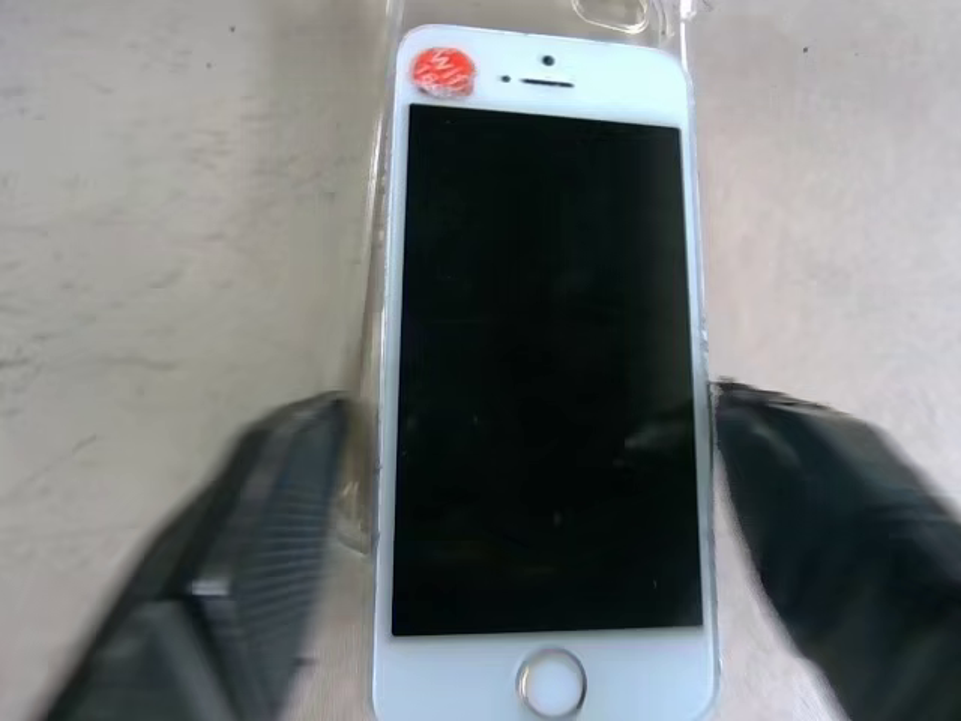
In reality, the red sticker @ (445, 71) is 1.1 cm wide.
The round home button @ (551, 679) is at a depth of 9.0 cm.
